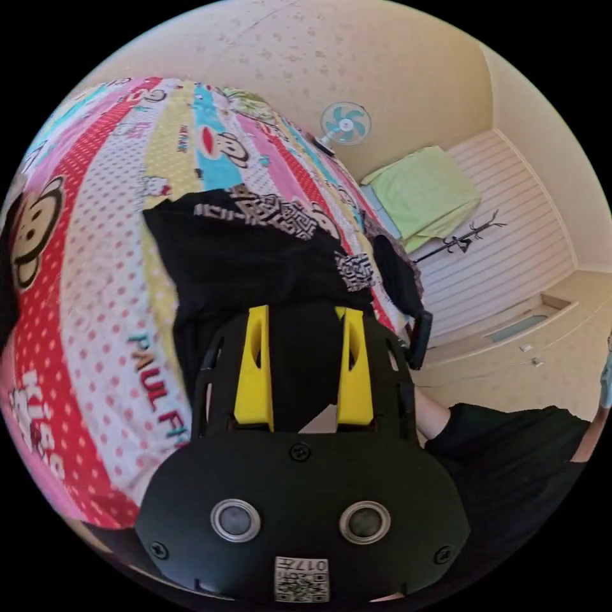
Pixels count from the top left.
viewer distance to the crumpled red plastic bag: not in the image
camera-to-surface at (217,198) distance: 0.219 m
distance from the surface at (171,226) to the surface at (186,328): 0.121 m
